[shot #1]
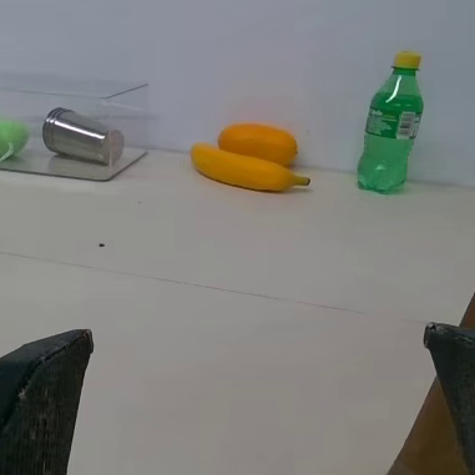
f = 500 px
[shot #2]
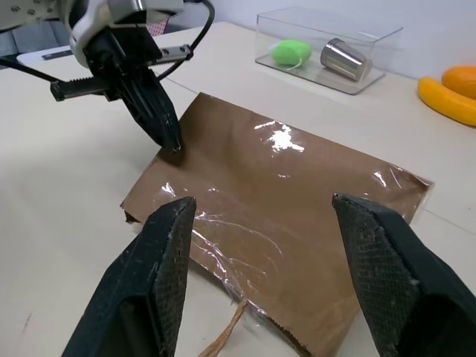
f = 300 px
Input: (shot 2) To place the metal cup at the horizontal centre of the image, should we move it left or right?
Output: Left.
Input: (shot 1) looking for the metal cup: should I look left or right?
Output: Left.
